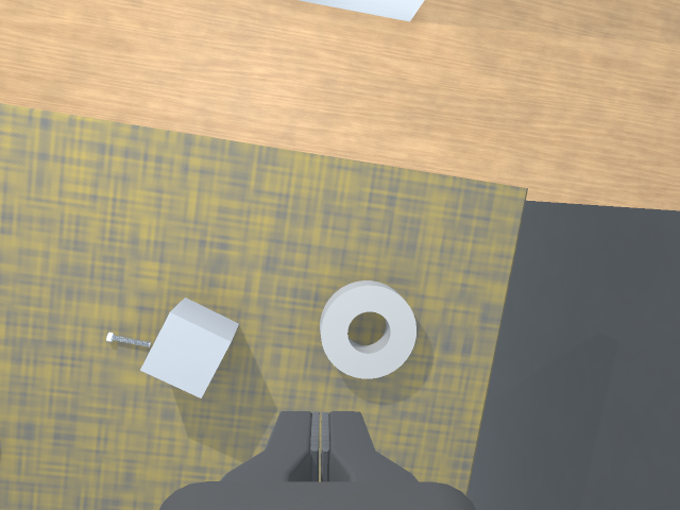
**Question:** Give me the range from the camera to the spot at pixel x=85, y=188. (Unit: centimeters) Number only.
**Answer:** 35.7

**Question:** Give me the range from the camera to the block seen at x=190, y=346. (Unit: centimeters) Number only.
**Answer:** 33.4

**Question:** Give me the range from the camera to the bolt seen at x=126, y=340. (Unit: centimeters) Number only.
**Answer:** 37.0

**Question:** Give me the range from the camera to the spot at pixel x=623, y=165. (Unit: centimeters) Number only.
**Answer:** 114.7

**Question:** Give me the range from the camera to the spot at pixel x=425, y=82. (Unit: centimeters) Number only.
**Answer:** 108.6

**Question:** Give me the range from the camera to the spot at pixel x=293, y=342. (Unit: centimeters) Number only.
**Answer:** 38.6

